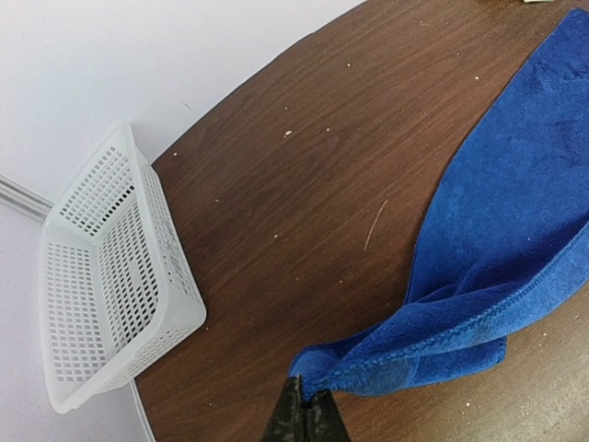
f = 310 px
Query: Please determine whether point x=418, y=402 is closer to the camera than point x=73, y=16.
Result: Yes.
Query: Please determine whether point x=40, y=218 is closer to the camera than point x=473, y=69.
Result: No.
Query: Please determine whether point x=159, y=342 is closer to the camera than point x=131, y=354.
Result: No.
Query: what depth is point x=513, y=363 at
Roughly is fine. Tell me briefly.
Result: Roughly 20cm.
Query: How far is point x=40, y=218 away from point x=418, y=402? Roughly is fine. Tell me briefly.
Result: approx 62cm
Query: Work out how far point x=513, y=363 is from point x=159, y=342. Roughly is fine. Tell me briefly.
Result: About 32cm apart.
